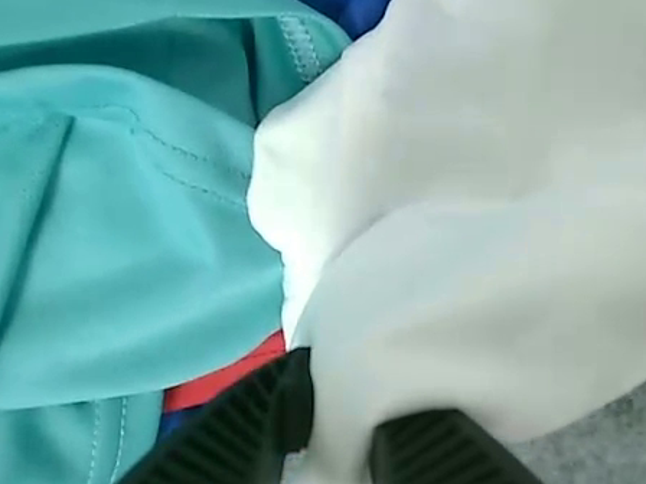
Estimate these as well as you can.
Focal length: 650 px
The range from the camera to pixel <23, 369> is 15.2 cm.
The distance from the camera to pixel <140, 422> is 16.8 cm.
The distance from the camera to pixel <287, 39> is 16.5 cm.
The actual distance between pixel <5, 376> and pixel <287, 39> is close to 10.3 cm.
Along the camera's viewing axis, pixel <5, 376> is 15.0 cm out.
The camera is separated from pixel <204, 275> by 15.4 cm.
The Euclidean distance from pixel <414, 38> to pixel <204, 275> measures 7.3 cm.
